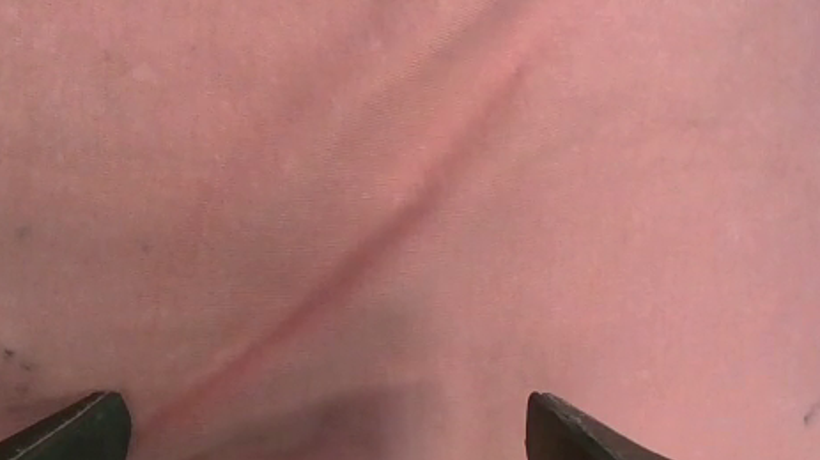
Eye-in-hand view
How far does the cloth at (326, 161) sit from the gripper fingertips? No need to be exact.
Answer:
0.06 m
